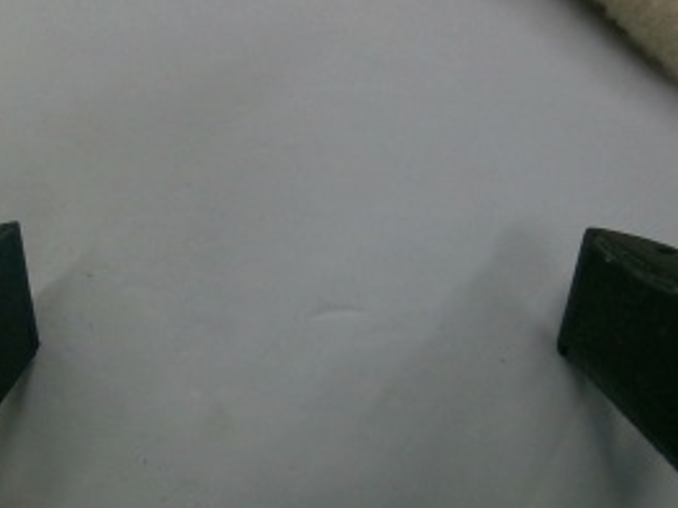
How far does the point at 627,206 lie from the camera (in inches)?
4.78

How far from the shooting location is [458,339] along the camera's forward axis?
4.06 inches

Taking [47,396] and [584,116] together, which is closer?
[47,396]

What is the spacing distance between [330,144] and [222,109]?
2.4 cm

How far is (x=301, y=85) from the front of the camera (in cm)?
12.3

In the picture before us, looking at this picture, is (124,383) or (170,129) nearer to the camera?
(124,383)

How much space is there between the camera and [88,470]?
84 mm

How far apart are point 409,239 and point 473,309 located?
0.69 inches

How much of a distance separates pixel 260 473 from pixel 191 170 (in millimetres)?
59

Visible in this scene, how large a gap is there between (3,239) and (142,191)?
0.035 meters

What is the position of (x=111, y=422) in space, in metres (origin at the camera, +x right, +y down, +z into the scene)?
(-0.038, 0.028, 0.088)

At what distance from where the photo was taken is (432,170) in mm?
118

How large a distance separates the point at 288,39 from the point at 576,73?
66 mm

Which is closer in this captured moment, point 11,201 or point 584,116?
point 11,201

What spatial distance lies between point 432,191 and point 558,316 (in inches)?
1.31

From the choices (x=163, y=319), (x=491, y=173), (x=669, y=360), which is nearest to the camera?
(x=669, y=360)

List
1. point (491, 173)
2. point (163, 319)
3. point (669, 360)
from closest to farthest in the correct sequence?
point (669, 360), point (163, 319), point (491, 173)

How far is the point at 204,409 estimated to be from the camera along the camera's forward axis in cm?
9.1

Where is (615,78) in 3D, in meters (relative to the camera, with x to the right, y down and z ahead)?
(0.062, -0.040, 0.137)

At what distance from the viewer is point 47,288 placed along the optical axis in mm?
95

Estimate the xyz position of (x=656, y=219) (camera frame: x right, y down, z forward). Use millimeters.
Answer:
(63, -7, 121)

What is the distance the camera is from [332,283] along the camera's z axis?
10.4cm

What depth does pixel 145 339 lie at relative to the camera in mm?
94
